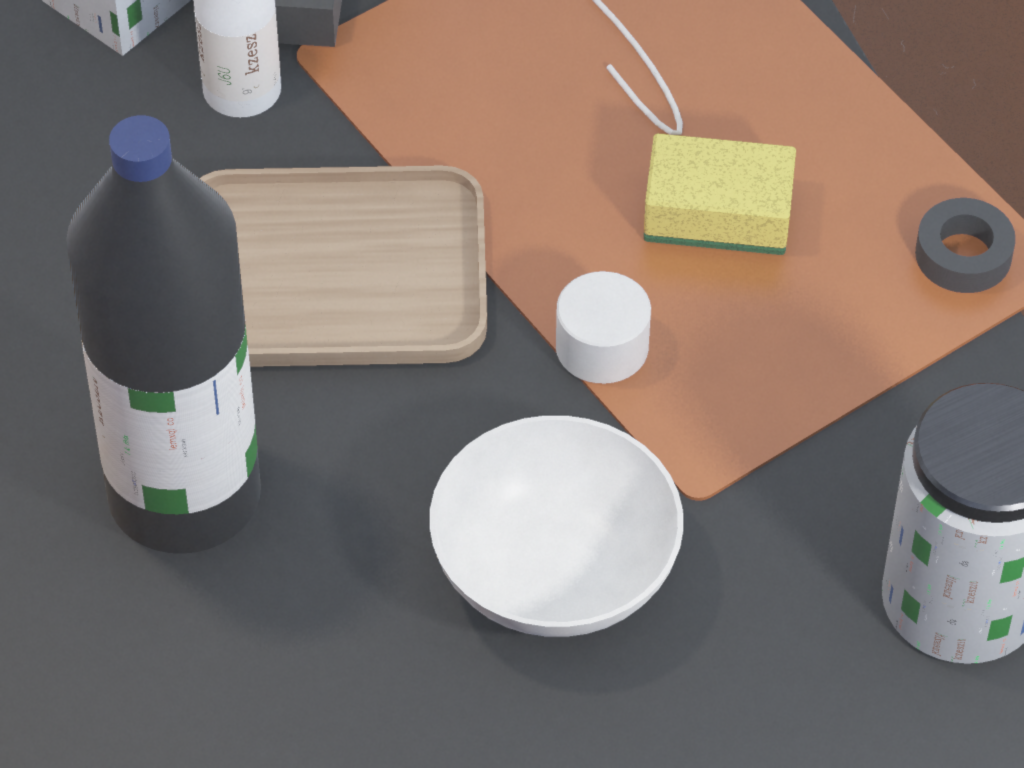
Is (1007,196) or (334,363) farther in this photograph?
(1007,196)

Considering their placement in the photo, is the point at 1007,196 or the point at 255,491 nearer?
the point at 255,491

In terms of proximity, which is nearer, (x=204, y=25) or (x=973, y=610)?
(x=973, y=610)

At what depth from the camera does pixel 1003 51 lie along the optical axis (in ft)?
10.87

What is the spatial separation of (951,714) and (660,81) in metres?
0.47

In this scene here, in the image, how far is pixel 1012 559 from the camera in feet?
5.95

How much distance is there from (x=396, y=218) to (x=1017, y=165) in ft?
4.20

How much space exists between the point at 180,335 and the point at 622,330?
31.2 cm

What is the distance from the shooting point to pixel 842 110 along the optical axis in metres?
2.13

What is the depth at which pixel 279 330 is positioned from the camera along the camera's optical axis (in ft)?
6.65

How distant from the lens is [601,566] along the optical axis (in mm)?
1932

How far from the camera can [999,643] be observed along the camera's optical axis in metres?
1.88

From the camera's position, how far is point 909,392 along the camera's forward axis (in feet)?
6.59

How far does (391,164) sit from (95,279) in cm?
38.5

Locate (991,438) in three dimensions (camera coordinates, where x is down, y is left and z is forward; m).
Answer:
(0.029, -0.252, 1.803)

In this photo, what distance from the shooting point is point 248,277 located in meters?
2.05

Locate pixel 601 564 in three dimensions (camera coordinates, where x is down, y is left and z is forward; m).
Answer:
(0.102, -0.050, 1.933)
